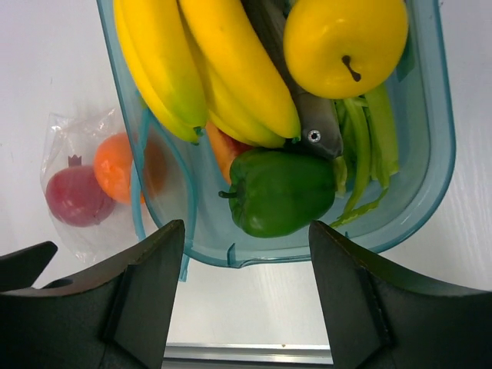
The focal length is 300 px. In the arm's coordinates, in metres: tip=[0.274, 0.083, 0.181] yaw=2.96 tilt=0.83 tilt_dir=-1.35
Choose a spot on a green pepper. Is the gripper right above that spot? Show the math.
Green pepper: at (284, 188)
Going straight down, the gripper lands at: (294, 198)
Offset right in the image ≈ -0.008 m
Offset up in the image ≈ 0.009 m
Image right, in the arm's axes = (cos(yaw), sin(yaw)) = (cos(2.96), sin(2.96)) = (-0.984, 0.181)
Image up, in the arm's axes = (-sin(yaw), cos(yaw)) = (-0.181, -0.984)
Move = offset right × image right + offset up × image up = -0.008 × (-0.984, 0.181) + 0.009 × (-0.181, -0.984) = (0.006, -0.010) m
Goal = tip + move = (0.274, 0.083) + (0.006, -0.010) = (0.280, 0.073) m
Length of the move = √(0.006² + (-0.010)²) = 0.012 m
Lined up (within 0.02 m)? 0.012 < 0.02, so yes
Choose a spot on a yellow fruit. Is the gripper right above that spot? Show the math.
Yellow fruit: at (345, 46)
Going straight down, the gripper lands at: (294, 198)
Offset right in the image ≈ 0.037 m
Offset up in the image ≈ 0.101 m
Image right, in the arm's axes = (cos(yaw), sin(yaw)) = (cos(2.96), sin(2.96)) = (-0.984, 0.181)
Image up, in the arm's axes = (-sin(yaw), cos(yaw)) = (-0.181, -0.984)
Move = offset right × image right + offset up × image up = 0.037 × (-0.984, 0.181) + 0.101 × (-0.181, -0.984) = (-0.055, -0.093) m
Goal = tip + move = (0.274, 0.083) + (-0.055, -0.093) = (0.219, -0.010) m
Length of the move = √((-0.055)² + (-0.093)²) = 0.108 m
Lined up (within 0.02 m)? 0.108 ≥ 0.02, so no
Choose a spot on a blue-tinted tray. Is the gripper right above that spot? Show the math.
Blue-tinted tray: at (430, 184)
Going straight down, the gripper lands at: (294, 198)
Offset right in the image ≈ 0.091 m
Offset up in the image ≈ 0.016 m
Image right, in the arm's axes = (cos(yaw), sin(yaw)) = (cos(2.96), sin(2.96)) = (-0.984, 0.181)
Image up, in the arm's axes = (-sin(yaw), cos(yaw)) = (-0.181, -0.984)
Move = offset right × image right + offset up × image up = 0.091 × (-0.984, 0.181) + 0.016 × (-0.181, -0.984) = (-0.092, 0.001) m
Goal = tip + move = (0.274, 0.083) + (-0.092, 0.001) = (0.182, 0.084) m
Length of the move = √((-0.092)² + 0.001²) = 0.092 m
Lined up (within 0.02 m)? 0.092 ≥ 0.02, so no
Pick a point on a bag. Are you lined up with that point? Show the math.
Bag: at (69, 131)
Going straight down, the gripper lands at: (294, 198)
Offset right in the image ≈ -0.342 m
Offset up in the image ≈ 0.067 m
Image right, in the arm's axes = (cos(yaw), sin(yaw)) = (cos(2.96), sin(2.96)) = (-0.984, 0.181)
Image up, in the arm's axes = (-sin(yaw), cos(yaw)) = (-0.181, -0.984)
Move = offset right × image right + offset up × image up = -0.342 × (-0.984, 0.181) + 0.067 × (-0.181, -0.984) = (0.324, -0.128) m
Goal = tip + move = (0.274, 0.083) + (0.324, -0.128) = (0.598, -0.045) m
Length of the move = √(0.324² + (-0.128)²) = 0.348 m
Lined up (within 0.02 m)? 0.348 ≥ 0.02, so no
